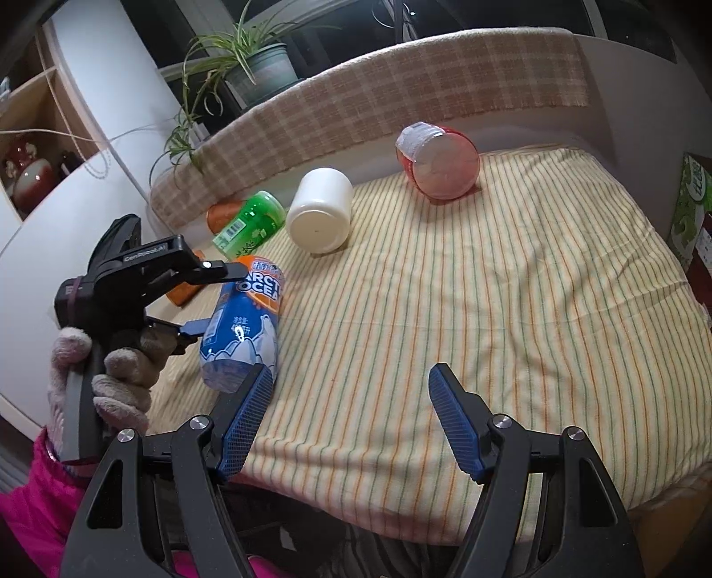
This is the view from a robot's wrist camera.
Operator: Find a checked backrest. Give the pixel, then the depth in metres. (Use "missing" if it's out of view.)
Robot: (401, 97), 0.32m
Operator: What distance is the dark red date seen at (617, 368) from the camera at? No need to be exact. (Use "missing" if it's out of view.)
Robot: missing
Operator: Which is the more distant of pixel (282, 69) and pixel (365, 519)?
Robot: Pixel (282, 69).
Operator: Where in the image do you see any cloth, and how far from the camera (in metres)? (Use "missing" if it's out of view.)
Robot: (489, 312), 0.18m
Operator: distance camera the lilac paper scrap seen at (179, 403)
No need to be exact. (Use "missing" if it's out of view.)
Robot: missing
